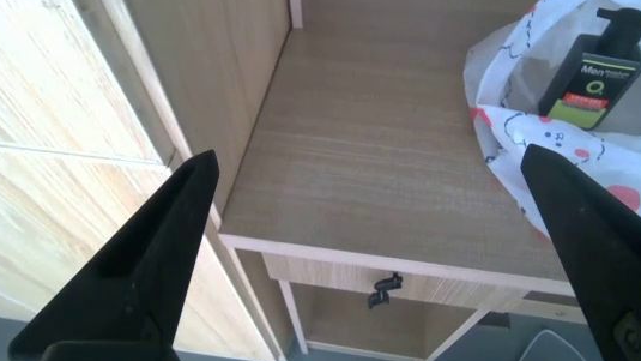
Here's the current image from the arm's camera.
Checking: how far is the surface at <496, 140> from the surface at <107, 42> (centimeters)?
My estimate is 34.5 cm.
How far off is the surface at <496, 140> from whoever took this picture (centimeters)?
It's about 39.3 cm away.
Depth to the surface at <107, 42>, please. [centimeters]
21.1 cm.
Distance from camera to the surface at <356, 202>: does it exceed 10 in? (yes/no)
yes
